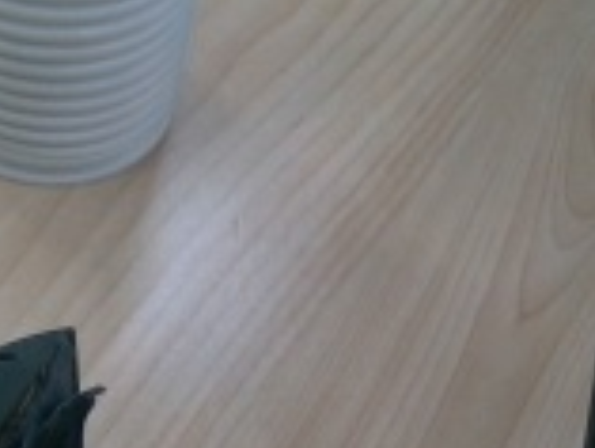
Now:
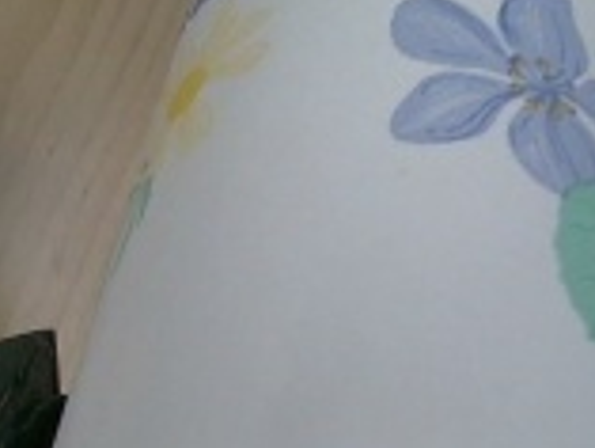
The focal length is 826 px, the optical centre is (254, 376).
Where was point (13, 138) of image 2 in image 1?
[228, 97]
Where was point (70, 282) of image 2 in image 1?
[244, 243]
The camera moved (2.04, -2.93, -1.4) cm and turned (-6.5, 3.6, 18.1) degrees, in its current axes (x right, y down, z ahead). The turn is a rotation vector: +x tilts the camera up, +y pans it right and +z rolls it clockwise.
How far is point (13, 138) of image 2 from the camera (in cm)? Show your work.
In image 1: (228, 97)
Lens distortion: small
Without the rotation = (228, 97) rotated by (6.5, -3.6, -18.1) degrees = (69, 19)
Shift in y = 19 - 138 = -119 px
Pixels from centre = 19 - 376 = -357 px
Depth = (focal length × move down - pixels from centre × move ahead) / shift = (826 × (-2.93) - (-357) × (-1.4)) / (-119) = (-2420.18 - 499.8) / (-119) = -2919.98 / (-119) = 24.5 cm
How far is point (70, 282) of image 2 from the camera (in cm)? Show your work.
In image 1: (244, 243)
Lens distortion: small
Without the rotation = (244, 243) rotated by (6.5, -3.6, -18.1) degrees = (135, 164)
Shift in y = 164 - 282 = -118 px
Pixels from centre = 164 - 376 = -212 px
Depth = (focal length × move down - pixels from centre × move ahead) / shift = (826 × (-2.93) - (-212) × (-1.4)) / (-118) = (-2420.18 - 296.8) / (-118) = -2716.98 / (-118) = 23.0 cm
